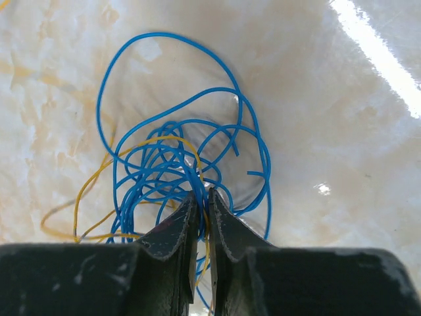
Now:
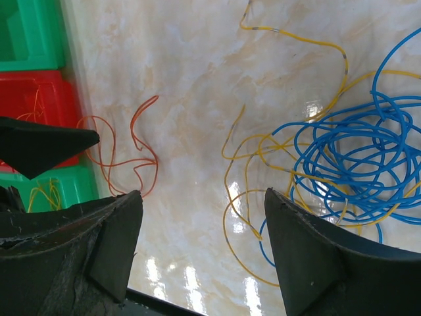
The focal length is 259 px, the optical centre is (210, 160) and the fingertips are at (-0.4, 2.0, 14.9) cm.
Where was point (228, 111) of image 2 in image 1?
[71, 192]
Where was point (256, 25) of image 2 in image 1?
[31, 106]
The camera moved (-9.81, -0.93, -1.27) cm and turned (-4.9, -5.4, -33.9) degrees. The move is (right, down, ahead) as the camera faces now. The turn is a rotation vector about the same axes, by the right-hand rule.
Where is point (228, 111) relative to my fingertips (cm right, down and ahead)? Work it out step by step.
Same point in image 1: (71, 192)
Lens distortion: small
Corrected for the turn = (71, 192) rotated by (4.9, 5.4, 33.9) degrees = (111, 97)
Disparity in x = 111 - 228 = -117 px
Pixels from centre = 111 - 210 = -99 px
Depth = (focal length × move right - pixels from centre × move ahead) / disparity = (259 × (-9.81) - (-99) × (-1.27)) / (-117) = (-2540.79 - 125.73) / (-117) = -2666.52 / (-117) = 22.8 cm
Right of the camera = (x - centre x) × depth / focal length = (228 - 210) × 22.8 / 259 = 1.6 cm
Down from the camera = (y - centre y) × depth / focal length = (111 - 160) × 22.8 / 259 = -4.3 cm
Offset = (right, down, depth) - fingertips = (1.6, -4.3, 22.8) - (-0.4, 2.0, 14.9) = (2.0, -6.3, 7.9) cm
Between the fingers? no
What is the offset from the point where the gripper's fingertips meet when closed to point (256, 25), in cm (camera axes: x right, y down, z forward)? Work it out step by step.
Same point in image 1: (31, 106)
Lens distortion: small
Corrected for the turn = (31, 106) rotated by (4.9, 5.4, 33.9) degrees = (123, 3)
Disparity in x = 123 - 256 = -133 px
Pixels from centre = 123 - 210 = -87 px
Depth = (focal length × move right - pixels from centre × move ahead) / disparity = (259 × (-9.81) - (-87) × (-1.27)) / (-133) = (-2540.79 - 110.49) / (-133) = -2651.28 / (-133) = 19.9 cm
Right of the camera = (x - centre x) × depth / focal length = (256 - 210) × 19.9 / 259 = 3.5 cm
Down from the camera = (y - centre y) × depth / focal length = (25 - 160) × 19.9 / 259 = -10.4 cm
Offset = (right, down, depth) - fingertips = (3.5, -10.4, 19.9) - (-0.4, 2.0, 14.9) = (3.9, -12.4, 5.0) cm
Between the fingers? no
